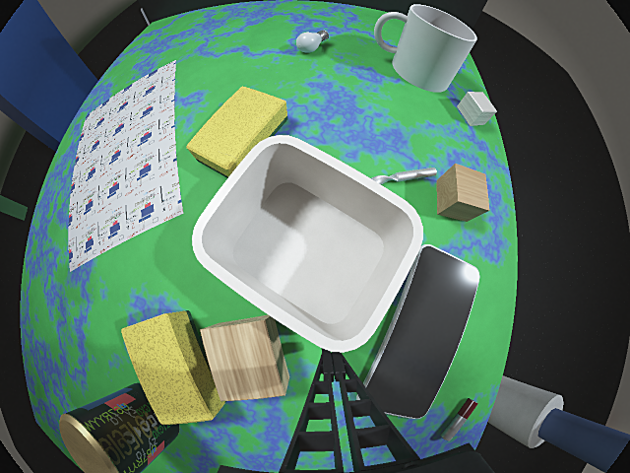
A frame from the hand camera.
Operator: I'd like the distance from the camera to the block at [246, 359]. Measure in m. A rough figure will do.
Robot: 0.14
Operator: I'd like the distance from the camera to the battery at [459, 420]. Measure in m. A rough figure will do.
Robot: 0.15
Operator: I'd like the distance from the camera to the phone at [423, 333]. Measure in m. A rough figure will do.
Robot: 0.18
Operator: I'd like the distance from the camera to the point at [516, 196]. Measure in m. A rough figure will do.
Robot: 1.00
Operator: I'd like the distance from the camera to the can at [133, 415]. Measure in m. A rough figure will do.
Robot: 0.11
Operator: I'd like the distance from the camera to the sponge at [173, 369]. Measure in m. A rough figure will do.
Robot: 0.14
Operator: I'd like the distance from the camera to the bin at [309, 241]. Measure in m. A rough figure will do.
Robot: 0.20
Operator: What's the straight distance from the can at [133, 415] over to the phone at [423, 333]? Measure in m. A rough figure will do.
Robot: 0.26
